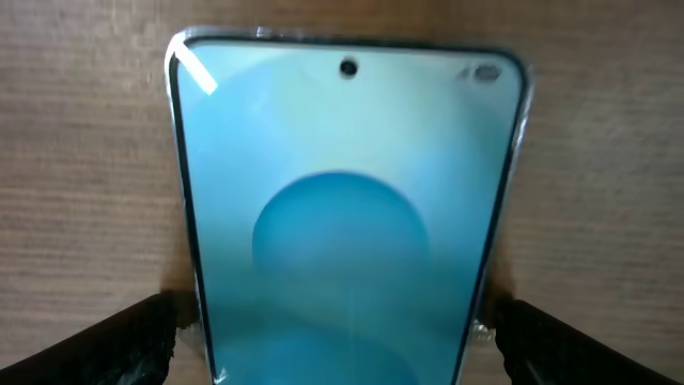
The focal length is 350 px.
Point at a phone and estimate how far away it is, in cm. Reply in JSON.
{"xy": [347, 137], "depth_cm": 7.4}
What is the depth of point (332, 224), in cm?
8.0
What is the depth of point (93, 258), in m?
0.093
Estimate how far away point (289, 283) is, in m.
0.086
